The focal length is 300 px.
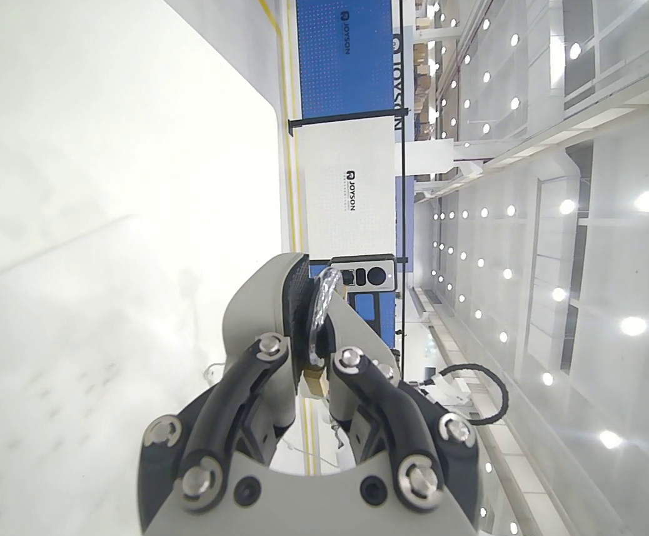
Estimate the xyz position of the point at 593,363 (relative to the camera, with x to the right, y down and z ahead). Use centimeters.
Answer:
(579.8, 205.0, 613.0)

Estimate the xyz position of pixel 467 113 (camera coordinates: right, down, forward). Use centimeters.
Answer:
(410.3, -443.5, 870.3)

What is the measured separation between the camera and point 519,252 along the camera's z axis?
7.694 metres

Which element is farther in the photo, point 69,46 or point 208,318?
point 208,318

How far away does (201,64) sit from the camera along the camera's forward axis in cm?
37.3

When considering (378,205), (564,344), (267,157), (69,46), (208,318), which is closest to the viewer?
(69,46)

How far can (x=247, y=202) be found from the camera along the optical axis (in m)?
0.517

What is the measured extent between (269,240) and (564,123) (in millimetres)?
7963

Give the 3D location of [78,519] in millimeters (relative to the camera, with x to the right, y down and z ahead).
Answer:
(-193, 197, 202)

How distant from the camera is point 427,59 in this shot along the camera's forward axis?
8.504m

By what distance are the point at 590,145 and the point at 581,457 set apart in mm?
6847

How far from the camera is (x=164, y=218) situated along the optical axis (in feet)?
1.016

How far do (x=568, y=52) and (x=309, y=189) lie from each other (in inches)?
277.64

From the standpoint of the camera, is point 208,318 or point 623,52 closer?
point 208,318

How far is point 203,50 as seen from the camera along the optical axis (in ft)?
1.231

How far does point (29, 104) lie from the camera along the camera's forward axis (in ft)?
0.586

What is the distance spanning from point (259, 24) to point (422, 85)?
26.387 feet

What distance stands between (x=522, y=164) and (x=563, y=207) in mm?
1511

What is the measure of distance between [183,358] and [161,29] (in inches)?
13.94

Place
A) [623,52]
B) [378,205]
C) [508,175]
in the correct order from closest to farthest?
[378,205] → [623,52] → [508,175]

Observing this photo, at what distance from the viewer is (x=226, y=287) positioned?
17.64 inches

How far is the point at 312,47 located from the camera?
9.365 feet

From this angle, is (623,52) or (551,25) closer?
(623,52)
